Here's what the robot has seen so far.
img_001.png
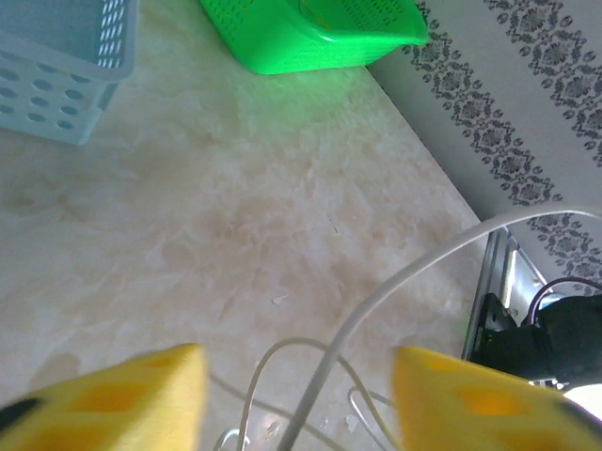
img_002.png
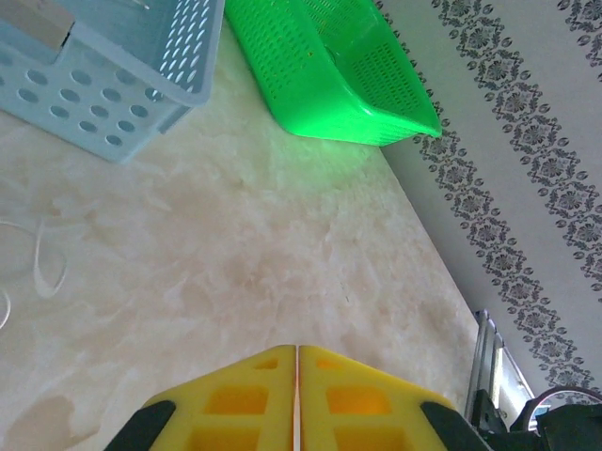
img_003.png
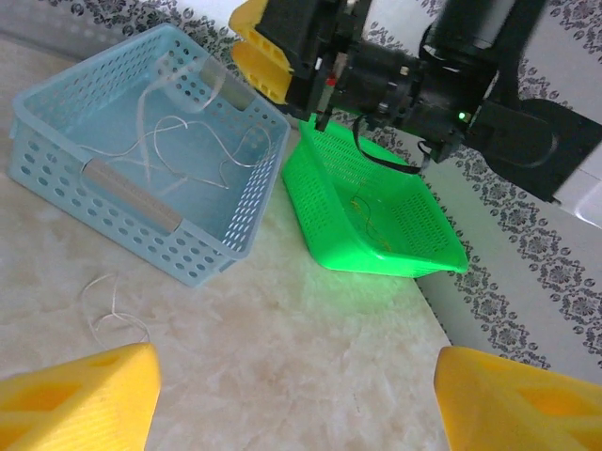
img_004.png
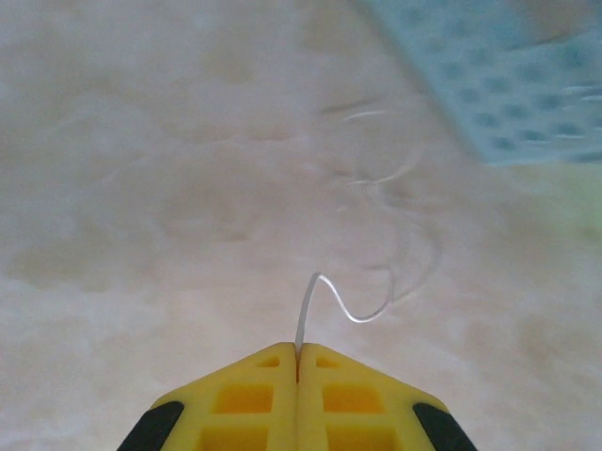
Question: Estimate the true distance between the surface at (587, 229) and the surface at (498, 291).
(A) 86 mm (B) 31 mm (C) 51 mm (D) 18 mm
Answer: A

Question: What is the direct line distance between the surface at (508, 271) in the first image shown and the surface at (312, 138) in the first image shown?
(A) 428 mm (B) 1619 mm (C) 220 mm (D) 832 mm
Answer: A

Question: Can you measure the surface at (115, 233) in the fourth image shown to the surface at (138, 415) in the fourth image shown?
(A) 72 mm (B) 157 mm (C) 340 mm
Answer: A

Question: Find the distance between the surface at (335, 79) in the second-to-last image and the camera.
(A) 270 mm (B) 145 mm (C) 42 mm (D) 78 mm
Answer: A

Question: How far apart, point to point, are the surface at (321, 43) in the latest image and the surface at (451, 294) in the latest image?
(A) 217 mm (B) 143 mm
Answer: B

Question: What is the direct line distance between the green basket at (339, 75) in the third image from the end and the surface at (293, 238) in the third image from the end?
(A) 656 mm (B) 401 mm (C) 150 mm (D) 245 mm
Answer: C

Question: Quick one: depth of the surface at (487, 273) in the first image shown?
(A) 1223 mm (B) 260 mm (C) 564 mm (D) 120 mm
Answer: C

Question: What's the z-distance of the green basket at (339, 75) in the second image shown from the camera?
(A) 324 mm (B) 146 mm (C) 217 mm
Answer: A

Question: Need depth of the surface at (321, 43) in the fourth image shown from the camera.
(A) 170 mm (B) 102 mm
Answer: A

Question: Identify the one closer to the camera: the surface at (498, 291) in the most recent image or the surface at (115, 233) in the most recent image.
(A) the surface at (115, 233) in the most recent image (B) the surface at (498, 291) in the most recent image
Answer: A

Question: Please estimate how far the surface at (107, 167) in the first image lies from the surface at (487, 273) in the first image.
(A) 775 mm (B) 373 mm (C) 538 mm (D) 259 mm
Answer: C

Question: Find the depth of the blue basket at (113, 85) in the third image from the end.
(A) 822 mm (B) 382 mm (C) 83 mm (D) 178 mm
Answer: D

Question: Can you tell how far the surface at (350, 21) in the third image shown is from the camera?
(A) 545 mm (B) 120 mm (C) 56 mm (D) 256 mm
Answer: D

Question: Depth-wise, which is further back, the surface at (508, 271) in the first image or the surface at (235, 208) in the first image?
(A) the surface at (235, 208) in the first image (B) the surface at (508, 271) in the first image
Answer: B

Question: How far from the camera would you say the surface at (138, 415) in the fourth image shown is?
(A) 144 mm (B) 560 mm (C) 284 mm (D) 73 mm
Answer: A

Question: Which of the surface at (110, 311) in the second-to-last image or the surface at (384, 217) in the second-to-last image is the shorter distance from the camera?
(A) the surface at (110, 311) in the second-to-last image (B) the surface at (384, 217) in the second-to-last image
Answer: A

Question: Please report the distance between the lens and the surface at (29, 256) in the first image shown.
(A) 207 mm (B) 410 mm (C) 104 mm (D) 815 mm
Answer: A

